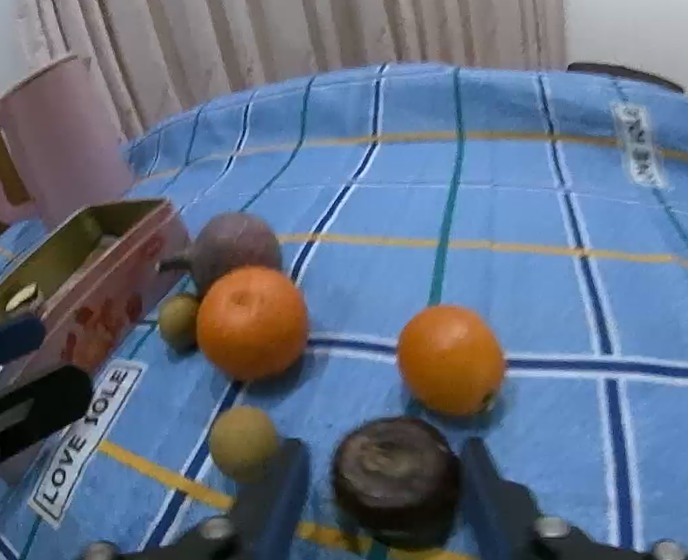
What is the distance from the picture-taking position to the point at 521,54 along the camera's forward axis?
5.724ft

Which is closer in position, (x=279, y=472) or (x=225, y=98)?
(x=279, y=472)

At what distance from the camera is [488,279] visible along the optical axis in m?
0.188

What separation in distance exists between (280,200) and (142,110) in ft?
3.047

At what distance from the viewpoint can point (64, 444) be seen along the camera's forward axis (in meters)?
0.161

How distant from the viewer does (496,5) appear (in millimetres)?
1567

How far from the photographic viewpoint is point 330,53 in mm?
1250

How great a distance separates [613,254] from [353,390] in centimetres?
15.4

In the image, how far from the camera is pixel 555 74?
0.308m

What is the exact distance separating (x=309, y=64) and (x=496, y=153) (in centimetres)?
112.1

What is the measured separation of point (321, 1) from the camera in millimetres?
1133

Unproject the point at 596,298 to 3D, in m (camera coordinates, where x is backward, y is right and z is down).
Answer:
(-0.161, 0.114, 0.005)

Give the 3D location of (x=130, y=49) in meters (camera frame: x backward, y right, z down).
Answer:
(-0.862, -0.571, -0.635)

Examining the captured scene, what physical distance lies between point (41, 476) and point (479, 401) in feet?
0.685

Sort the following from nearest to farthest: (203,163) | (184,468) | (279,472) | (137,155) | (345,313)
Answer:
(279,472) < (184,468) < (345,313) < (203,163) < (137,155)

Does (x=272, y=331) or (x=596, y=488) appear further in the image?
(x=272, y=331)

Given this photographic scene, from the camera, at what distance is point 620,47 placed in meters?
1.685

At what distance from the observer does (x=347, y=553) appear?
0.337 ft

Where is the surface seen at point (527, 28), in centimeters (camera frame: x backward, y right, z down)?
(-170.3, 89.6, -136.9)

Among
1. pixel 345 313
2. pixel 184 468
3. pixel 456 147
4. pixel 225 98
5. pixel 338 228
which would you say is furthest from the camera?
pixel 225 98

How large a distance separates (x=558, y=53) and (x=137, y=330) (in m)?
2.527

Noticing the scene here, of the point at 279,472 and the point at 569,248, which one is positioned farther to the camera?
the point at 569,248

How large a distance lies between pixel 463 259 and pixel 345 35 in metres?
1.353
